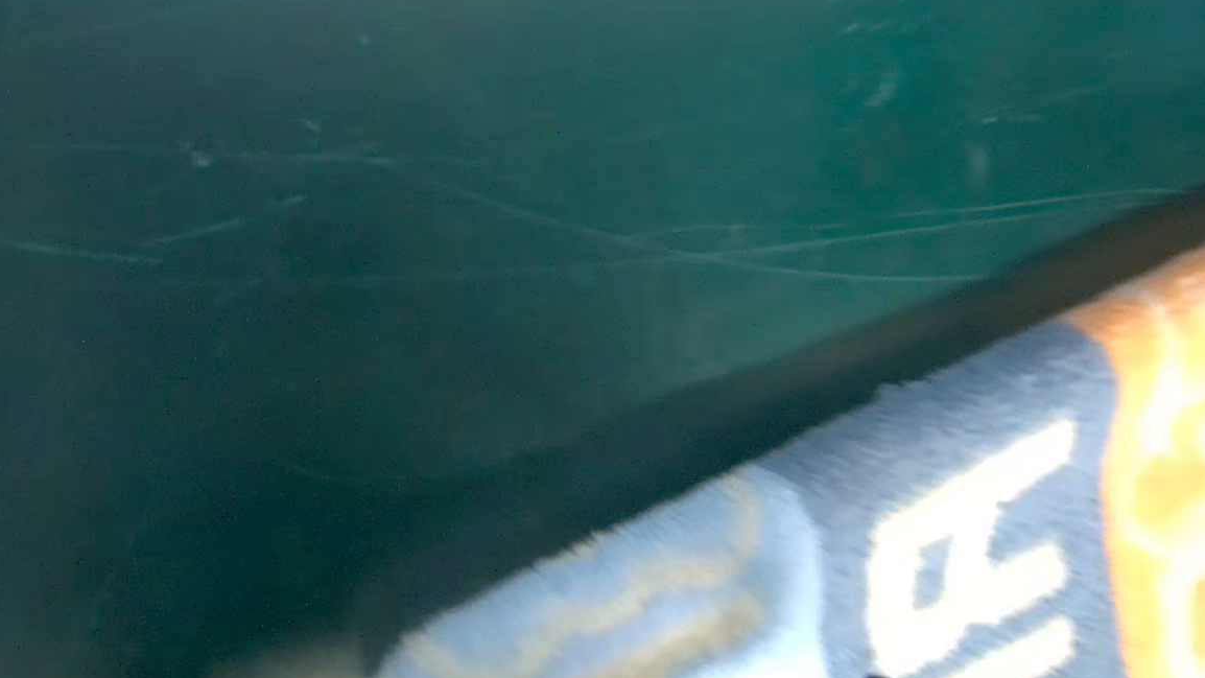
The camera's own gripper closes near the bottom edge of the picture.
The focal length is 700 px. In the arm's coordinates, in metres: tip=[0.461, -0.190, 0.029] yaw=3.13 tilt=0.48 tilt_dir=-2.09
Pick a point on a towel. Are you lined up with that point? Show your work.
Towel: at (993, 544)
Spot straight below the gripper: (500, 640)
Gap right in the image ≈ 0.084 m
Gap up in the image ≈ 0.006 m
Image right, in the arm's axes = (cos(yaw), sin(yaw)) = (cos(3.13), sin(3.13)) = (-1.000, 0.012)
Image up, in the arm's axes = (-sin(yaw), cos(yaw)) = (-0.012, -1.000)
Move = gap right × image right + gap up × image up = 0.084 × (-1.000, 0.012) + 0.006 × (-0.012, -1.000) = (-0.084, -0.005) m
Goal = tip + move = (0.461, -0.190) + (-0.084, -0.005) = (0.377, -0.195) m
Length of the move = √((-0.084)² + (-0.005)²) = 0.084 m
Lined up (within 0.02 m)? 0.084 ≥ 0.02, so no
